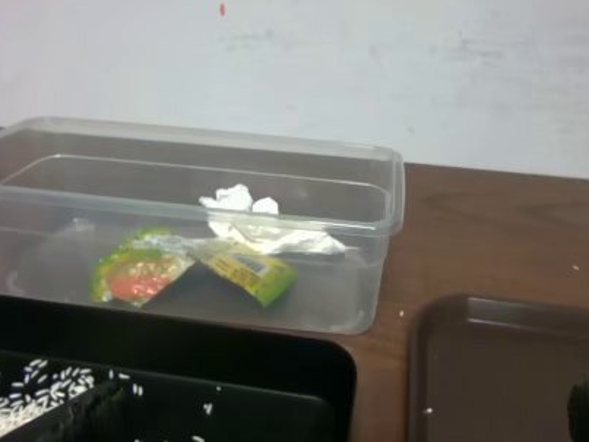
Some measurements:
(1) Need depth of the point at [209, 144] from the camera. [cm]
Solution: 41.7
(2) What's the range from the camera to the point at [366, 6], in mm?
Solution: 525
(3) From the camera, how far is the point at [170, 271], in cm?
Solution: 33.7
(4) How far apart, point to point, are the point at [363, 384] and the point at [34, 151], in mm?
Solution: 336
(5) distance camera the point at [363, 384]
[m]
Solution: 0.300
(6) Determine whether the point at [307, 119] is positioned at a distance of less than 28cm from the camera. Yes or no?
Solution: no
